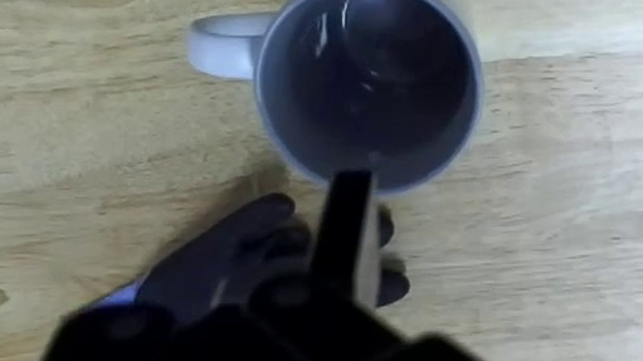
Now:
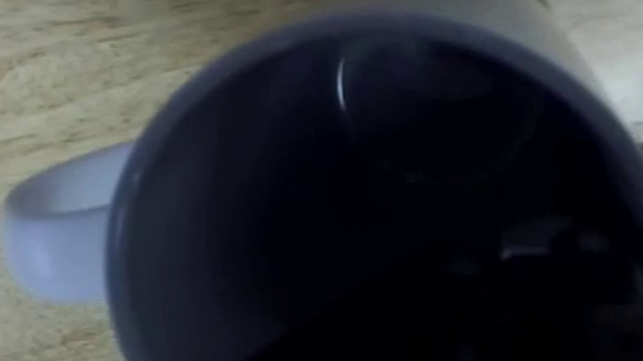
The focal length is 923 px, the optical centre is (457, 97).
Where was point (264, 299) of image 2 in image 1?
[298, 114]
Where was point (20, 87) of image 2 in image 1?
[144, 6]
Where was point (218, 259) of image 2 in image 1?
[282, 91]
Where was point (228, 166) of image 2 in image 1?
[287, 51]
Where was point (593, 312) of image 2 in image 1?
on the gripper
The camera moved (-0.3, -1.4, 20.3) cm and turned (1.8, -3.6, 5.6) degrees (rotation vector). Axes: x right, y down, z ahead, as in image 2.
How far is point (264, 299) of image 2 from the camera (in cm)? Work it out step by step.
Same point in image 1: (298, 114)
Lens distortion: small
Corrected for the turn = (298, 114) rotated by (-1.8, 3.6, -5.6) degrees = (361, 155)
Disparity in y = 155 - 299 = -144 px
Pixels from centre = 155 - 97 = 58 px
Depth = (focal length * move down - pixels from centre * move ahead) / disparity = (923 * (-1.4) - 58 * 20.3) / (-144) = (-1292.2 - 1177.4) / (-144) = -2469.6 / (-144) = 17.1 cm
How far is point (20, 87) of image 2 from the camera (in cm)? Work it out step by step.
Same point in image 1: (144, 6)
Lens distortion: small
Corrected for the turn = (144, 6) rotated by (-1.8, 3.6, -5.6) degrees = (202, 64)
Disparity in x = 202 - 20 = 182 px
Pixels from centre = 202 - 457 = -255 px
Depth = (focal length * move right - pixels from centre * move ahead) / disparity = (923 * (-0.3) - (-255) * 20.3) / 182 = (-276.9 - (-5176.5)) / 182 = 4899.6 / 182 = 26.9 cm
